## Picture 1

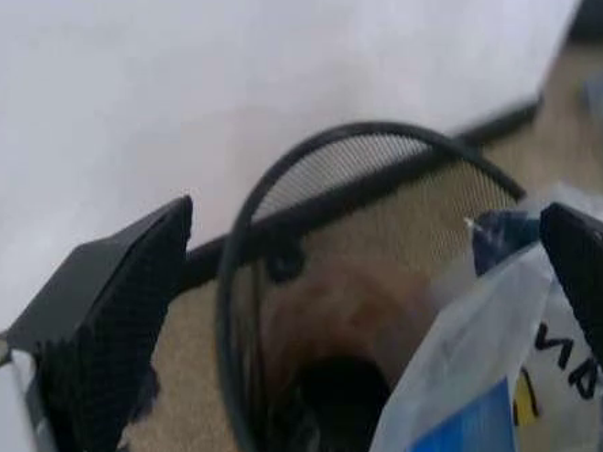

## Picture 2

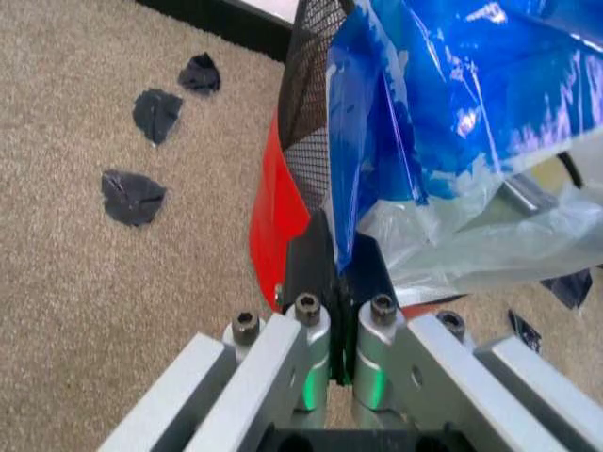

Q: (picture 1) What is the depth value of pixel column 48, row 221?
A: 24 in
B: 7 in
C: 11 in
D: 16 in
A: D
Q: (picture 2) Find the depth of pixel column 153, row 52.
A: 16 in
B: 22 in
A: A
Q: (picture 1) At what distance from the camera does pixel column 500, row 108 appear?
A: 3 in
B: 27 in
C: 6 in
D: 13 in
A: B
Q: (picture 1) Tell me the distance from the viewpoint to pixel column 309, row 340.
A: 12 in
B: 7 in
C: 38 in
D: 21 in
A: D
